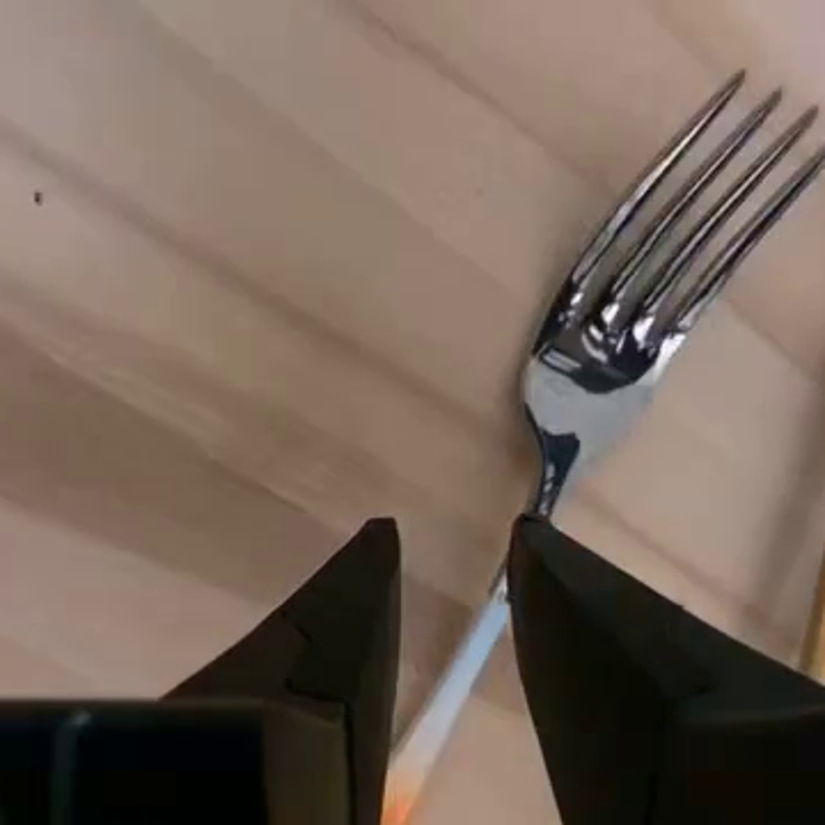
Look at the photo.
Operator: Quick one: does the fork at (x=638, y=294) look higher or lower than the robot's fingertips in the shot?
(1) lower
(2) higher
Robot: (2) higher
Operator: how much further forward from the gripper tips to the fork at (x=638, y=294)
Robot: 1.8 centimeters
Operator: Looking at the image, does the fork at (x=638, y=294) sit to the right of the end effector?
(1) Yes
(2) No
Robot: (1) Yes
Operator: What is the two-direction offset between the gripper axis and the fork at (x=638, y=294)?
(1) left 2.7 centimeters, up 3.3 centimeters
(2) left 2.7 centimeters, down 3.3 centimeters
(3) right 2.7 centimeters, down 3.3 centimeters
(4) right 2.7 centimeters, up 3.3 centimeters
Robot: (4) right 2.7 centimeters, up 3.3 centimeters
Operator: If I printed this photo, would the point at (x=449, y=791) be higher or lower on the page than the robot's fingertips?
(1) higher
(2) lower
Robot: (2) lower
